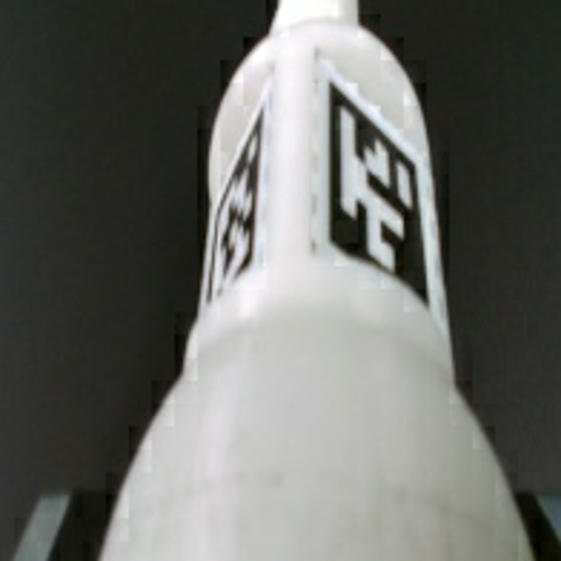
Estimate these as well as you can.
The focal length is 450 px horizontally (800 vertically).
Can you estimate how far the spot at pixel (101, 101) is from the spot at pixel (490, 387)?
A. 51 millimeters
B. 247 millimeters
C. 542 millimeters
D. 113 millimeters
D. 113 millimeters
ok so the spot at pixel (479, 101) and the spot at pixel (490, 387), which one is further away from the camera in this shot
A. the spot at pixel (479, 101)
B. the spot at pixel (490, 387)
A. the spot at pixel (479, 101)
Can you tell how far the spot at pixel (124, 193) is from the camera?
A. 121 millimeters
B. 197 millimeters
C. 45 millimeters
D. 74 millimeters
A. 121 millimeters
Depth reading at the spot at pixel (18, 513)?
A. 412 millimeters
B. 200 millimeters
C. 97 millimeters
C. 97 millimeters
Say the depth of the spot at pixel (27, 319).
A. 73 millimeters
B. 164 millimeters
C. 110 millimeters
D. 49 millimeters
C. 110 millimeters
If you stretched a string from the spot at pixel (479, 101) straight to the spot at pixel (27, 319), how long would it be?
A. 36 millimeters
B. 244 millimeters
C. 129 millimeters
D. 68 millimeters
C. 129 millimeters
